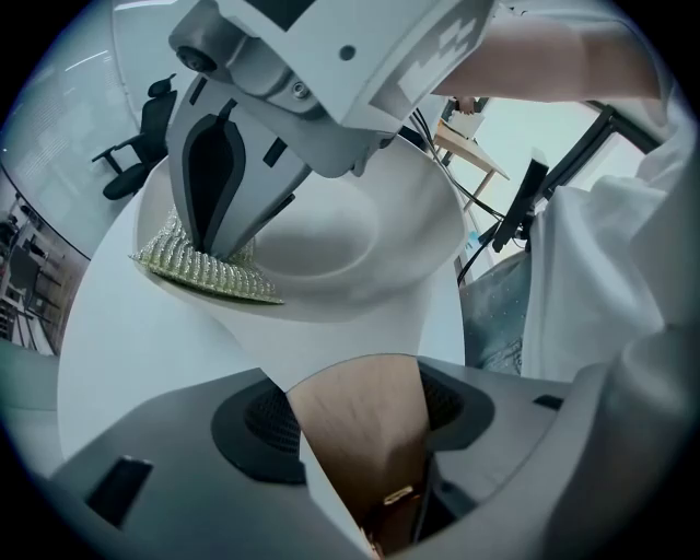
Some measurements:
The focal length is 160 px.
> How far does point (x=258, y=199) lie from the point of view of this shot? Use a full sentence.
In this image, the depth of point (x=258, y=199) is roughly 7.0 centimeters.
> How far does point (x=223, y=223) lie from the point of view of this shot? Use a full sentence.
In this image, the depth of point (x=223, y=223) is roughly 7.8 centimeters.
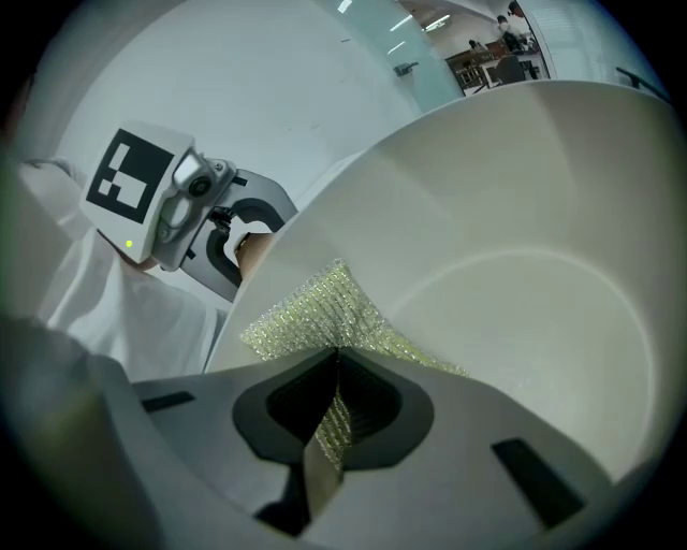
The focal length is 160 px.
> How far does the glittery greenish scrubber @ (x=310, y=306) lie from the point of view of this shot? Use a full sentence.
In this image, the depth of the glittery greenish scrubber @ (x=310, y=306) is roughly 11.8 centimeters.
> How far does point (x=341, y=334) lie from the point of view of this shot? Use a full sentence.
In this image, the depth of point (x=341, y=334) is roughly 11.3 centimeters.
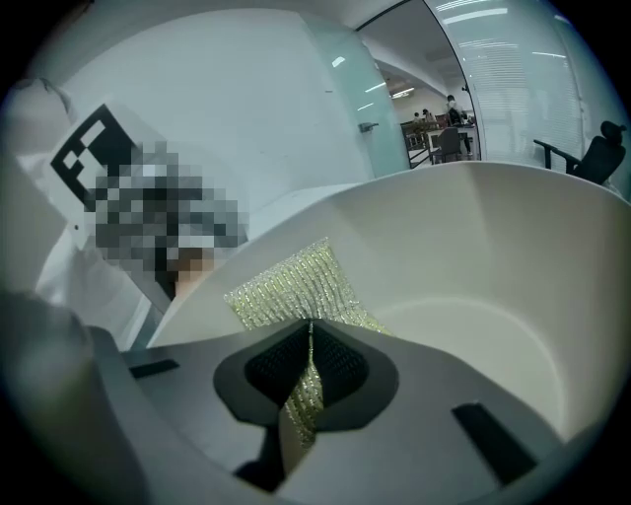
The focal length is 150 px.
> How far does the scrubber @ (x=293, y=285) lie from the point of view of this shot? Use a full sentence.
In this image, the depth of the scrubber @ (x=293, y=285) is roughly 11.8 centimeters.
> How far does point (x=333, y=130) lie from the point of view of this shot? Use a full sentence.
In this image, the depth of point (x=333, y=130) is roughly 104.9 centimeters.
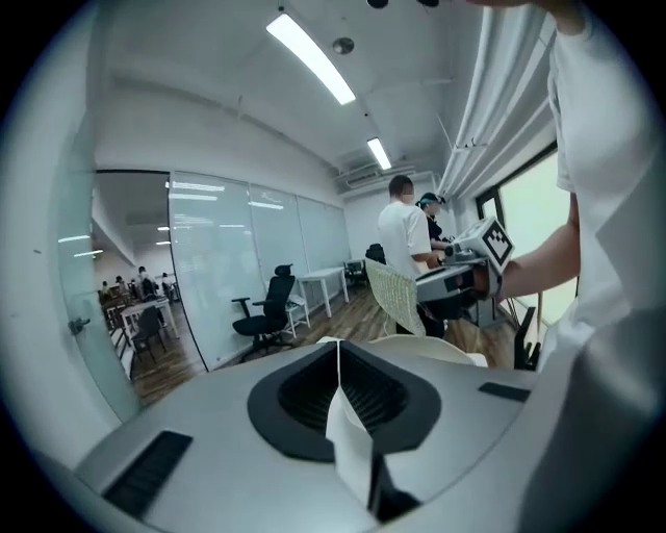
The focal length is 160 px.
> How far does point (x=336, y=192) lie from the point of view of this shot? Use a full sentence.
In this image, the depth of point (x=336, y=192) is roughly 470.5 centimeters.
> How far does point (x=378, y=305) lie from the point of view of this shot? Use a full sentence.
In this image, the depth of point (x=378, y=305) is roughly 288.3 centimeters.
